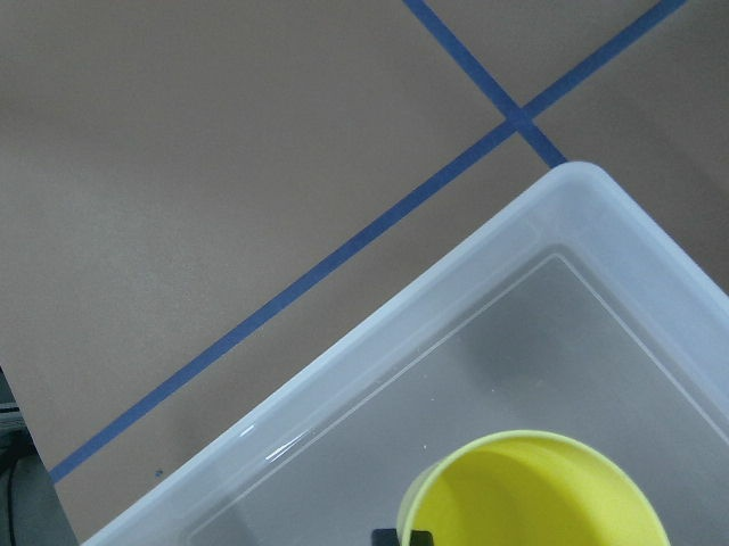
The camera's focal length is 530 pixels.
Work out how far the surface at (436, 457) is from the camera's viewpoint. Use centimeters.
Approximately 30.0 centimetres.
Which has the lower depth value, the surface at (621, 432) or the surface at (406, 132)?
Pretty sure it's the surface at (621, 432).
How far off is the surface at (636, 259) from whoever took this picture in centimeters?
Roughly 22.4 centimetres.
